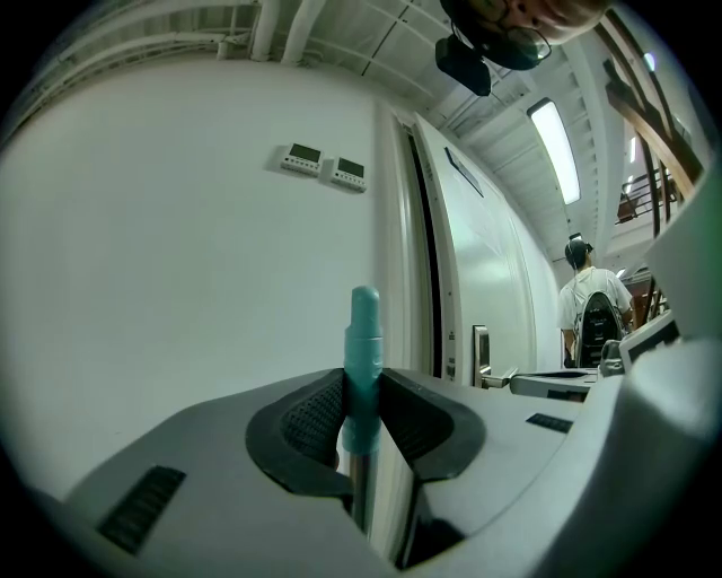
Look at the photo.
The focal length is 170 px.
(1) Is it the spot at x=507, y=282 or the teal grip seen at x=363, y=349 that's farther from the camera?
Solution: the spot at x=507, y=282
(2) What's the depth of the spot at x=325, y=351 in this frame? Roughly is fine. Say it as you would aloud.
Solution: twenty-seven centimetres
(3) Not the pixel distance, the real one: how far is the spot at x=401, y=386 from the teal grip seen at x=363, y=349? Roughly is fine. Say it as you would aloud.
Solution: three centimetres
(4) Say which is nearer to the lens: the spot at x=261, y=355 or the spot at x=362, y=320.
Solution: the spot at x=362, y=320
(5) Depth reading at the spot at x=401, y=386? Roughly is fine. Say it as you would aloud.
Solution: eight centimetres
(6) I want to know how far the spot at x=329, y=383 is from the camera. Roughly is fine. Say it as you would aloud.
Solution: eight centimetres
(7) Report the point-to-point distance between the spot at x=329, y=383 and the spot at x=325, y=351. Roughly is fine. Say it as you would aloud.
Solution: twenty-one centimetres
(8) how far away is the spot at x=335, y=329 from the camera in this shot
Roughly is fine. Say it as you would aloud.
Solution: twenty-nine centimetres
